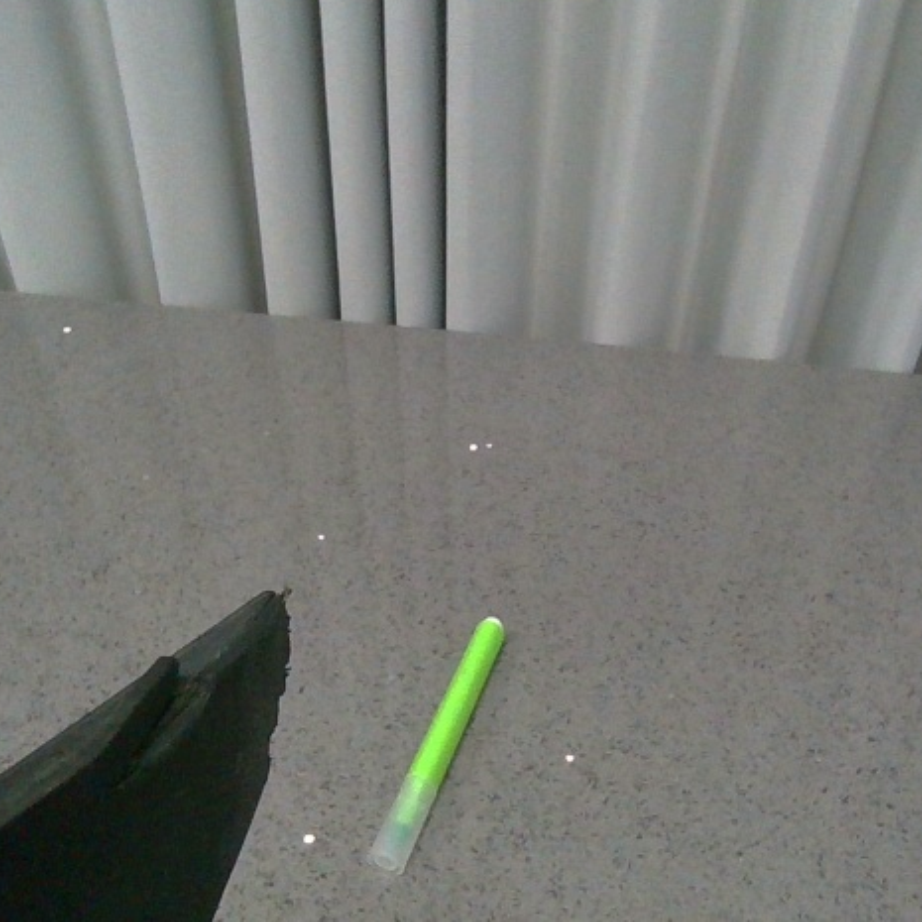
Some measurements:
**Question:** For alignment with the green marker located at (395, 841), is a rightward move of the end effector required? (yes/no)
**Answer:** No.

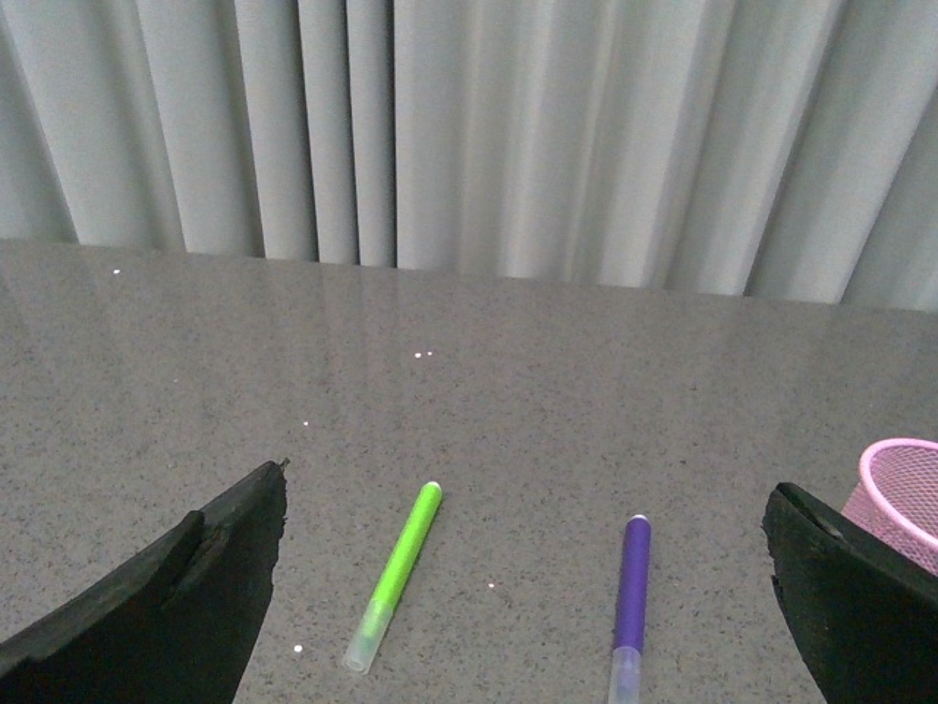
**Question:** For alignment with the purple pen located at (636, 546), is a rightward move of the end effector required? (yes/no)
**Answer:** Yes.

